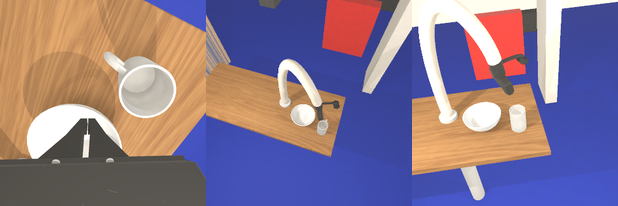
Between the mug at x=143, y=85 and the point at x=111, y=198, what's closest to the camera?
Answer:
The point at x=111, y=198.
Can you estimate how far the mug at x=143, y=85 is from the point at x=152, y=76? Report lengths in inches. Round it.
Answer:
About 1 inch.
In this photo, does the point at x=152, y=76 lie less than 20 inches from the point the shot was taken from?
Answer:
Yes.
Check the photo: how much farther is the point at x=205, y=127 than the point at x=196, y=80? Report lengths in inches. Round it.
Answer:
About 35 inches.
Determine whether the point at x=25, y=64 or the point at x=134, y=14 is closer to the camera.
Answer:
The point at x=134, y=14.
Find the depth of the point at x=68, y=60. Report lengths in inches. Round it.
Answer:
About 11 inches.
Measure the point at x=134, y=14 to the point at x=205, y=127, straight line. Report lengths in inches. Round it.
Answer:
About 47 inches.
